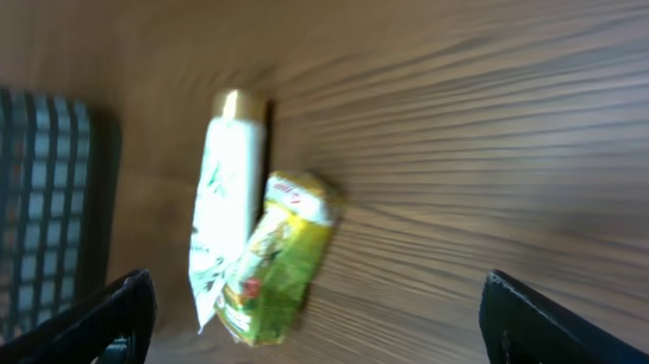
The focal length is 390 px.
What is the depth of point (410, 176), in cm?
27.6
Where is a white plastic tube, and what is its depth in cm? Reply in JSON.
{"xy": [228, 200], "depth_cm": 33.1}
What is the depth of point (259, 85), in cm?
37.1
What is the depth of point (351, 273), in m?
0.298
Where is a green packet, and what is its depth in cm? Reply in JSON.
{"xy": [260, 300], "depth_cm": 28.5}
